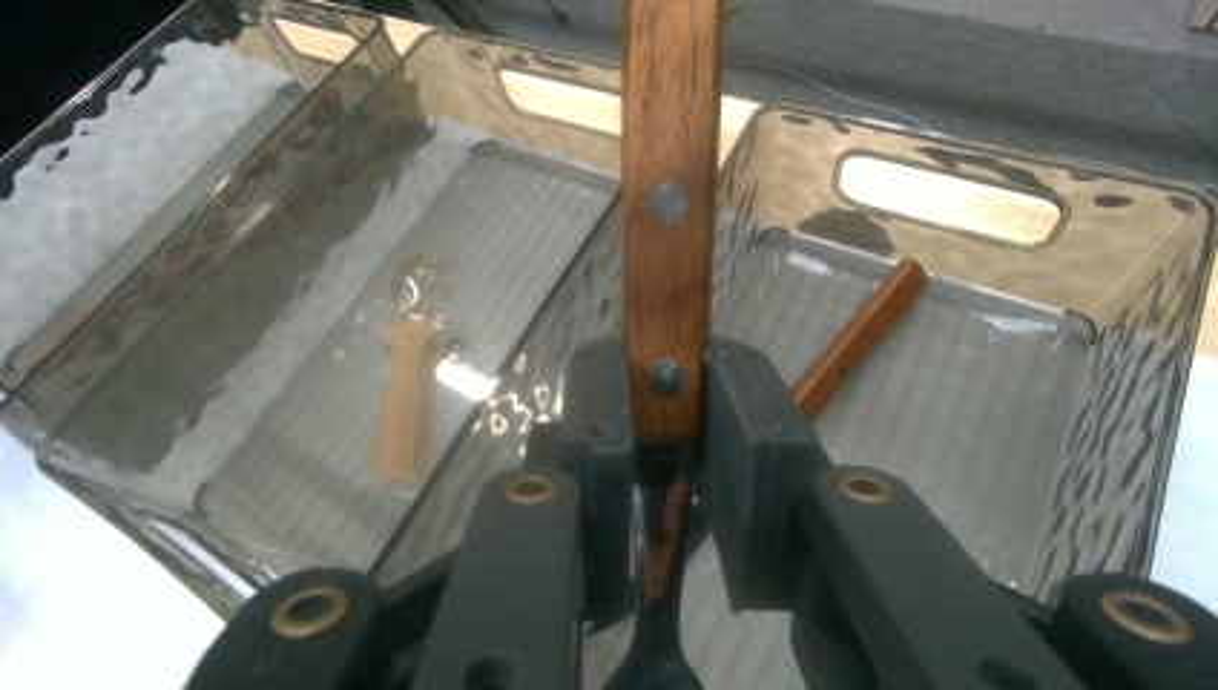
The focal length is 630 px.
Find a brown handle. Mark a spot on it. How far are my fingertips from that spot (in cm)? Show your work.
Where the fingertips would meet: at (657, 381), depth ≈ 11.2 cm
Brown handle: at (673, 30), depth ≈ 7.5 cm
Forward = object depth - fingertip depth = 7.5 - 11.2 = -3.7 cm
Right of the fingertips ≈ -0.1 cm
Down from the fingertips ≈ -4.5 cm
Straight-line distance = sqrt(forward^2 + right^2 + down^2) = sqrt((-3.7)^2 + (-0.1)^2 + (-4.5)^2) = 5.8 cm
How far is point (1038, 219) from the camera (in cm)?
23.4
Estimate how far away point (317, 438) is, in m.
0.304
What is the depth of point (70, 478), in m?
0.229
